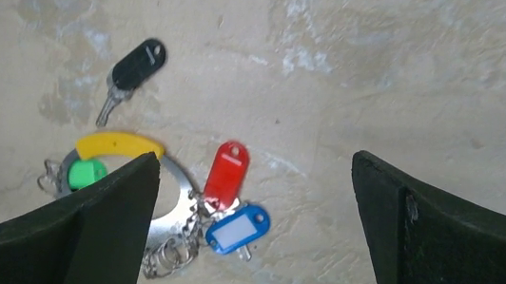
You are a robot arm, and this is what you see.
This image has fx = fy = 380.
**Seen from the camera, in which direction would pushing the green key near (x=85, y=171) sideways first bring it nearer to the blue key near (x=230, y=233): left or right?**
Right.

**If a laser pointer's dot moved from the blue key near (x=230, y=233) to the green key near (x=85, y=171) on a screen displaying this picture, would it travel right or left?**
Left.

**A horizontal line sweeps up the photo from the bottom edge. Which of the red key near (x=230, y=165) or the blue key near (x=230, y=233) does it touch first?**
The blue key.

